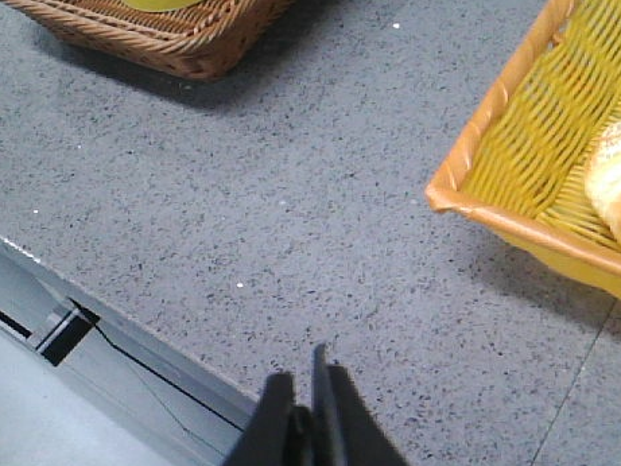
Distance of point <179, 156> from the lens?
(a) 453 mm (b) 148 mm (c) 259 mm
a

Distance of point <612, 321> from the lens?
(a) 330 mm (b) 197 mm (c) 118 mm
a

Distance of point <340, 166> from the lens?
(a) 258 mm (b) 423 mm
b

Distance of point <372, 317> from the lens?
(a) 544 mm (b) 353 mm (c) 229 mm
b

